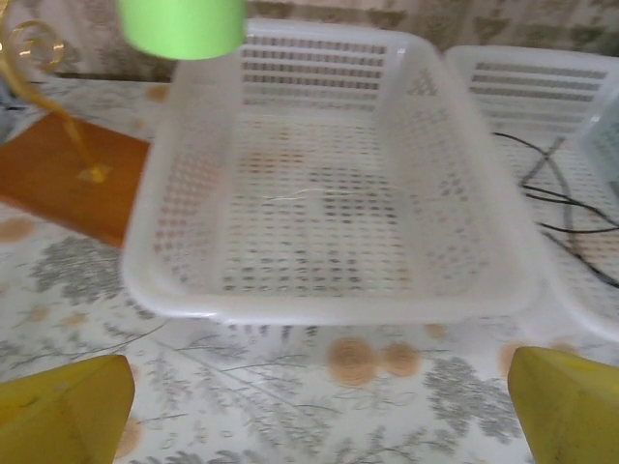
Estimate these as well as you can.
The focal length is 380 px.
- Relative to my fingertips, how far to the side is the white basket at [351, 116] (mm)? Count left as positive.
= -46
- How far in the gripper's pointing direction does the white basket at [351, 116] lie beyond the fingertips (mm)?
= 427
